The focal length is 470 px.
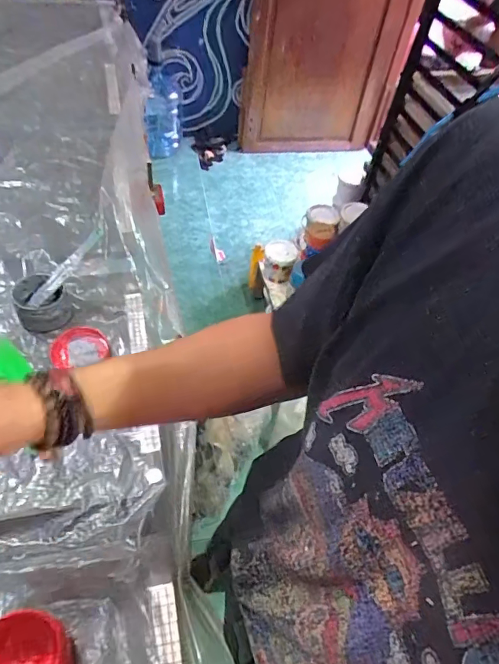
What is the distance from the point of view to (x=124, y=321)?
0.839m

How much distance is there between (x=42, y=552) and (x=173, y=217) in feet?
6.500

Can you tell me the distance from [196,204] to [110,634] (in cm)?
218.6

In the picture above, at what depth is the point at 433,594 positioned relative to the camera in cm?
21.6

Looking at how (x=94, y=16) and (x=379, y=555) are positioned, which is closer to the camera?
(x=379, y=555)

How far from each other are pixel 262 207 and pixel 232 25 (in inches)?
35.88

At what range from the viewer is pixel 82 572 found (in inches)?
22.21

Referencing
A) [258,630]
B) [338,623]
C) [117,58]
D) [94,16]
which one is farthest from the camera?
[94,16]

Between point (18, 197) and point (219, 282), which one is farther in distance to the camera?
point (219, 282)

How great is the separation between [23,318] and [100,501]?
337 millimetres

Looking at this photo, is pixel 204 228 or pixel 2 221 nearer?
pixel 2 221

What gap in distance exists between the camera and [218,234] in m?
2.456

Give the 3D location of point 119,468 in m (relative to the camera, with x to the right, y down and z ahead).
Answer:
(-0.186, 0.196, 0.664)

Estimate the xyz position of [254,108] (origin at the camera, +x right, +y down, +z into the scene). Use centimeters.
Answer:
(2.8, -123.7, 260.3)

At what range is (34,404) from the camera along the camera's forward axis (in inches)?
12.76

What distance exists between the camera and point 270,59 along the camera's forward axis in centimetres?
250.5

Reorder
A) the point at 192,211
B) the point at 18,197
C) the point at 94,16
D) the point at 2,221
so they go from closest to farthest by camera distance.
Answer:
the point at 2,221
the point at 18,197
the point at 94,16
the point at 192,211

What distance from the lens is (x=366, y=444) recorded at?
10.01 inches

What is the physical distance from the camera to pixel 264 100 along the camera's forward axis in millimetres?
2618

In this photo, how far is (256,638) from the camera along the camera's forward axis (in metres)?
0.357

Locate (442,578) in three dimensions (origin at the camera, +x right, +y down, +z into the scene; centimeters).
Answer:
(8.7, 11.2, 21.2)

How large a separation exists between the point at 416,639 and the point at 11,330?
2.581 ft

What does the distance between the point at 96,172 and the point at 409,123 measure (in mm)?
1094
